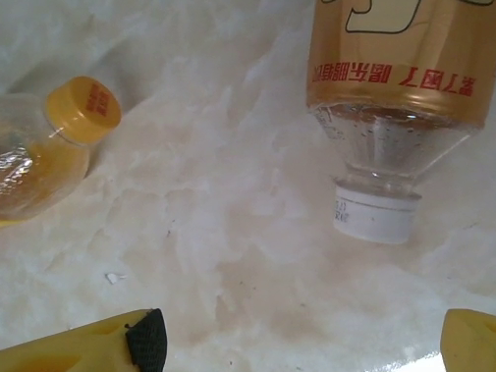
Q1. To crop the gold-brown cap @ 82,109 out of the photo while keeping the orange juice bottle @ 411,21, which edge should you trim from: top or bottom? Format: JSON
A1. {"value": "bottom"}

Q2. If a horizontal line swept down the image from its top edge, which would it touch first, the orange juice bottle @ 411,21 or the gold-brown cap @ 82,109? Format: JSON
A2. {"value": "the orange juice bottle"}

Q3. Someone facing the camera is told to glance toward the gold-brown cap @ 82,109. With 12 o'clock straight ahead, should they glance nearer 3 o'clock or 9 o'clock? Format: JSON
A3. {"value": "3 o'clock"}

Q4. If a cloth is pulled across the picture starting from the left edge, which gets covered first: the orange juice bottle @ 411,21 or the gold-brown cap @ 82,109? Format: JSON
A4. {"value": "the gold-brown cap"}

